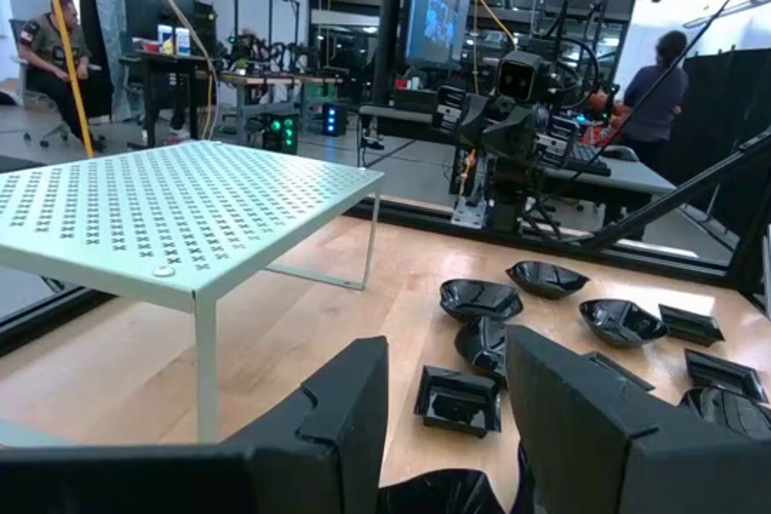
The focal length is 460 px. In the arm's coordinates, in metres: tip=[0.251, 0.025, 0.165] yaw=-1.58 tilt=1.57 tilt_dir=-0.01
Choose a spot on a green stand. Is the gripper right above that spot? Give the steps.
Green stand: at (153, 214)
Where the gripper would land: below the image
Gap right in the image ≈ -0.159 m
Gap up in the image ≈ 0.179 m
Image right, in the arm's axes = (cos(yaw), sin(yaw)) = (cos(-1.58), sin(-1.58)) = (-0.009, -1.000)
Image up, in the arm's axes = (-sin(yaw), cos(yaw)) = (1.000, -0.009)
Move = gap right · image right + gap up · image up = -0.159 · (-0.009, -1.000) + 0.179 · (1.000, -0.009) = (0.180, 0.157) m
Goal = tip + move = (0.251, 0.025) + (0.180, 0.157) = (0.431, 0.182) m
Distance to move = √(0.180² + 0.157²) = 0.239 m
Lined up (within 0.02 m)? 0.239 ≥ 0.02, so no
